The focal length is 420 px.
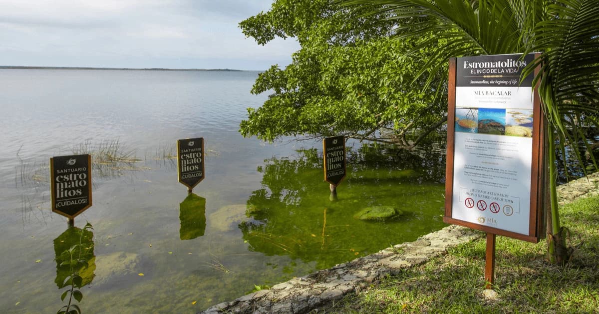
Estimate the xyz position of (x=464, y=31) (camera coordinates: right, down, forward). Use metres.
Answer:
(1.71, -1.29, 4.34)

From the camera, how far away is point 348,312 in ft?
12.9

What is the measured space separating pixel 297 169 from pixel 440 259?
944 centimetres

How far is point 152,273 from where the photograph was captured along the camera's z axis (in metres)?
6.59

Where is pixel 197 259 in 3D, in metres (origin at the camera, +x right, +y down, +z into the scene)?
(-1.72, 1.74, 7.11)

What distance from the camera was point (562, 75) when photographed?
3.76 m

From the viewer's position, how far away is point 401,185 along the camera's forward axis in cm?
1180

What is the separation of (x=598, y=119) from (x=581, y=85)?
1.27 m

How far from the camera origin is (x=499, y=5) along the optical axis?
4.38 meters

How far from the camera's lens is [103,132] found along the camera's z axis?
2300cm

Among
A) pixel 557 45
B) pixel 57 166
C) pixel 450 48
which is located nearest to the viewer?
pixel 557 45

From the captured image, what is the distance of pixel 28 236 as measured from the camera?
830 cm

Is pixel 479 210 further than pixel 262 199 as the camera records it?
No

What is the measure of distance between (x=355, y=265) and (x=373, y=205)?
498 centimetres

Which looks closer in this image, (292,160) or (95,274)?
(95,274)

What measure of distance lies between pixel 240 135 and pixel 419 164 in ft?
35.3

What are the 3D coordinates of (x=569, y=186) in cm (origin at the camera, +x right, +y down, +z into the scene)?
(535, 59, 830)

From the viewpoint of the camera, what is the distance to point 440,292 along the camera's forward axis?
4.14 m

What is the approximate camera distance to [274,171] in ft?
46.5

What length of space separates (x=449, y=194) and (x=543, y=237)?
89cm

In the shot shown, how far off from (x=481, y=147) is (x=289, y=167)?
35.8 ft

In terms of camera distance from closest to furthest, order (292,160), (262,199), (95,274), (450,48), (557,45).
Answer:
(557,45) → (450,48) → (95,274) → (262,199) → (292,160)
